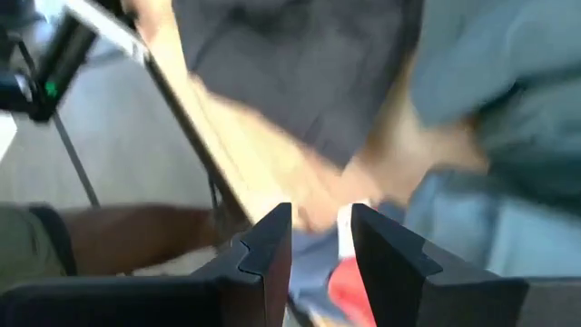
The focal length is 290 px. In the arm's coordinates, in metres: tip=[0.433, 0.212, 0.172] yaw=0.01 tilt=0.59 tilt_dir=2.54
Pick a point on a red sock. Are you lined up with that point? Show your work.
Red sock: pixel (349, 291)
Spot straight below the gripper: (402, 179)
Offset right in the image ≈ -0.037 m
Offset up in the image ≈ -0.097 m
Image right, in the arm's axes = (cos(yaw), sin(yaw)) = (cos(0.01), sin(0.01)) = (1.000, 0.010)
Image up, in the arm's axes = (-sin(yaw), cos(yaw)) = (-0.010, 1.000)
Move = offset right * image right + offset up * image up = -0.037 * (1.000, 0.010) + (-0.097) * (-0.010, 1.000) = (-0.036, -0.097) m
New position = tip + move = (0.433, 0.212) + (-0.036, -0.097) = (0.397, 0.115) m
Distance to move = sqrt((-0.036)^2 + (-0.097)^2) = 0.103 m
Lined up (within 0.02 m)? 0.103 >= 0.02, so no
